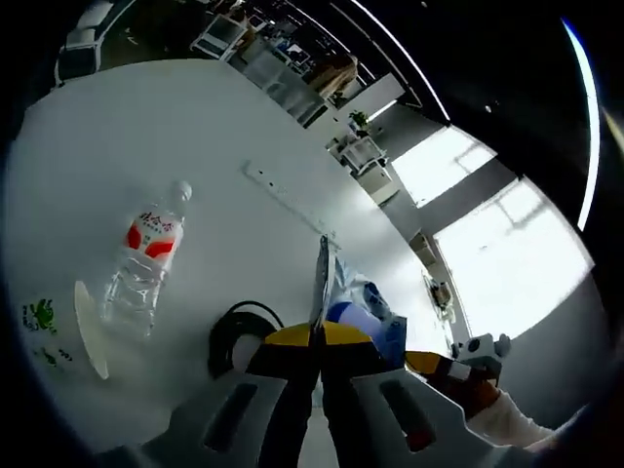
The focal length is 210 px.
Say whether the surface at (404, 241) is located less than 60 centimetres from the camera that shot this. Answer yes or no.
no
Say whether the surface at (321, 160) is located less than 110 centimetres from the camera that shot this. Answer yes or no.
yes
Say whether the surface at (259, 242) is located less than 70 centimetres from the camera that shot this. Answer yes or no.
yes
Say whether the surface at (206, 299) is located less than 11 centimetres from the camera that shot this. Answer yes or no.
no
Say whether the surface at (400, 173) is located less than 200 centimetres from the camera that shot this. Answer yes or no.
no
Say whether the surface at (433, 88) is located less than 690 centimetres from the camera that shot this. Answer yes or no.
yes
